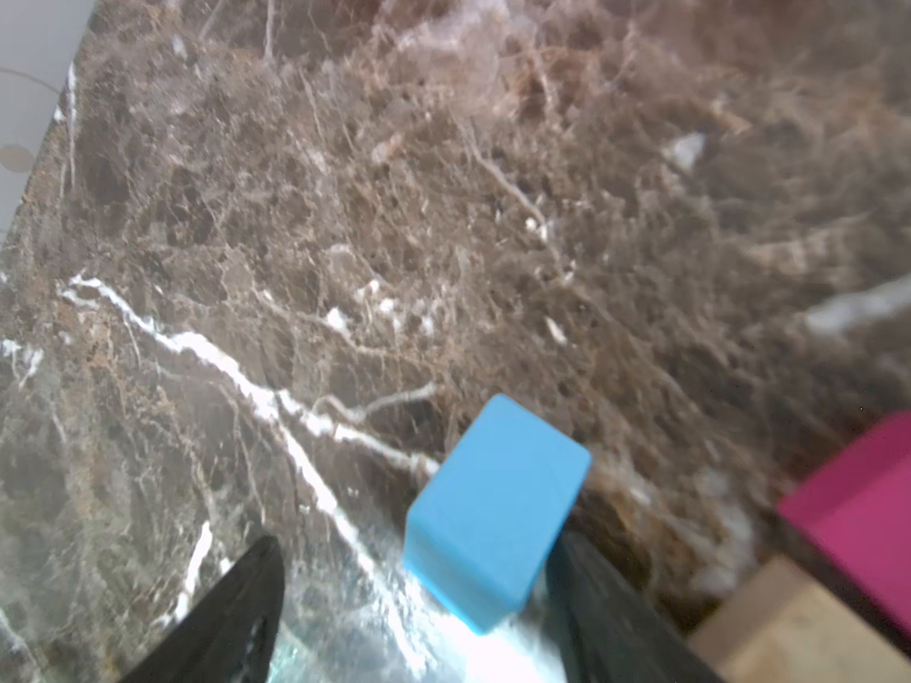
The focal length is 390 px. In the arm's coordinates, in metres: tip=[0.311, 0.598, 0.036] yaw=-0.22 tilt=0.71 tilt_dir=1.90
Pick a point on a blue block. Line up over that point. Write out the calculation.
Blue block: at (497, 511)
Spot straight below the gripper: (420, 554)
Error right in the picture ≈ 0.019 m
Error up in the picture ≈ 0.011 m
Picture right, in the arm's axes = (cos(yaw), sin(yaw)) = (cos(-0.22), sin(-0.22)) = (0.976, -0.218)
Picture up, in the arm's axes = (-sin(yaw), cos(yaw)) = (0.218, 0.976)
Move = error right × picture right + error up × picture up = 0.019 × (0.976, -0.218) + 0.011 × (0.218, 0.976) = (0.021, 0.007) m
Goal = tip + move = (0.311, 0.598) + (0.021, 0.007) = (0.332, 0.605) m
Distance to move = √(0.021² + 0.007²) = 0.022 m
Lined up before moving (within 0.02 m)? 0.022 ≥ 0.02, so no
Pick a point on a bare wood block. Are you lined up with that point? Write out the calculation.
Bare wood block: at (804, 631)
Spot straight below the gripper: (420, 554)
Error right in the picture ≈ 0.072 m
Error up in the picture ≈ -0.001 m
Picture right, in the arm's axes = (cos(yaw), sin(yaw)) = (cos(-0.22), sin(-0.22)) = (0.976, -0.218)
Picture up, in the arm's axes = (-sin(yaw), cos(yaw)) = (0.218, 0.976)
Move = error right × picture right + error up × picture up = 0.072 × (0.976, -0.218) + (-0.001) × (0.218, 0.976) = (0.070, -0.017) m
Goal = tip + move = (0.311, 0.598) + (0.070, -0.017) = (0.381, 0.581) m
Distance to move = √(0.070² + (-0.017)²) = 0.072 m
Lined up (within 0.02 m)? 0.072 ≥ 0.02, so no
